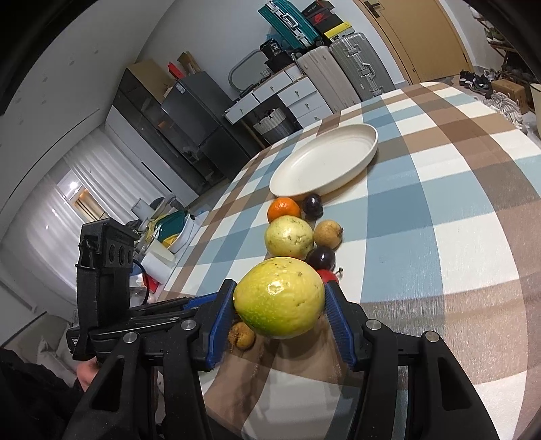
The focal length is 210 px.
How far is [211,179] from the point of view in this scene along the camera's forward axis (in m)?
2.812

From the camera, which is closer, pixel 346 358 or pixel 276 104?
pixel 346 358

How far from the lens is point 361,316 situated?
3.27 inches

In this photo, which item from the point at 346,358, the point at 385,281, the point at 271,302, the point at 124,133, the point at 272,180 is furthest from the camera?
the point at 124,133

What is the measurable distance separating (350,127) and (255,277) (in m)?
0.335

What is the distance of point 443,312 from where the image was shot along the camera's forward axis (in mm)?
98

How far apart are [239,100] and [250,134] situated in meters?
0.462

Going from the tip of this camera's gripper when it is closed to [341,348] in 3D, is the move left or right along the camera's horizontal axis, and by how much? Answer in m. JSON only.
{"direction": "right", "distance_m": 0.024}

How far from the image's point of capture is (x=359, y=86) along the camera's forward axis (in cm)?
132.9

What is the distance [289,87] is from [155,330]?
199.4cm

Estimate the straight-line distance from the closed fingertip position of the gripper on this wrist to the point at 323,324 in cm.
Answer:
5.5

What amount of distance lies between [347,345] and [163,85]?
309.1cm

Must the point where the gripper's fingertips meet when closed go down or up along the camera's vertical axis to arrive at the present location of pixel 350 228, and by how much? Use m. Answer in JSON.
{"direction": "up", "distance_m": 0.043}

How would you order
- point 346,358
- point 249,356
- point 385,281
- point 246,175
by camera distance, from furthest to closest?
point 246,175 > point 249,356 > point 385,281 > point 346,358

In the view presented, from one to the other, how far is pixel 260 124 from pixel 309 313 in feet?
6.956

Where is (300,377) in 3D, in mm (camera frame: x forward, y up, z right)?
(130, -108, 15)

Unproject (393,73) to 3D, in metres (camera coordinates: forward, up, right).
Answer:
(1.411, 1.658, 1.161)

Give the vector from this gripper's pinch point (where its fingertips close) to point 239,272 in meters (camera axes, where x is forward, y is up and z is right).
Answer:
(0.148, -0.015, -0.056)

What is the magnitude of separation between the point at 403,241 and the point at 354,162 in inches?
6.47

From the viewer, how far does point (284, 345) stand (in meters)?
0.160

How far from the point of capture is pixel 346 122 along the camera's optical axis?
0.429 m

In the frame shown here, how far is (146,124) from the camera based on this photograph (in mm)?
2183

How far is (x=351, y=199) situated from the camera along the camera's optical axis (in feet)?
0.774

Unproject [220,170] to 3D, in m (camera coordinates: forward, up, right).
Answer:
(2.466, 0.817, -0.755)

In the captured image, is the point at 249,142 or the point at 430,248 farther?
the point at 249,142

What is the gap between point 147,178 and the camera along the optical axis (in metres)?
2.999

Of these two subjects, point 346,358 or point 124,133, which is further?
point 124,133
